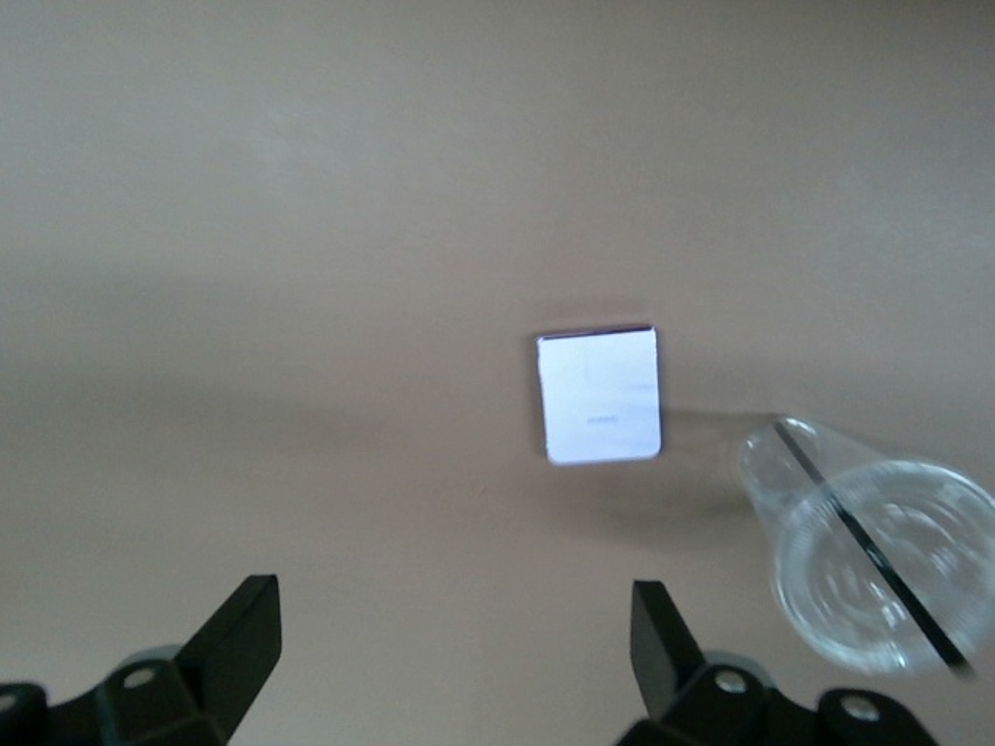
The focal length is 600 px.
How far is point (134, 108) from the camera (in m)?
0.392
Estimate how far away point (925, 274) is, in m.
0.366
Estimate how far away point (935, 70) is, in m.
0.342
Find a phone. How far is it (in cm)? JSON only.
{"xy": [599, 395], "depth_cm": 39.3}
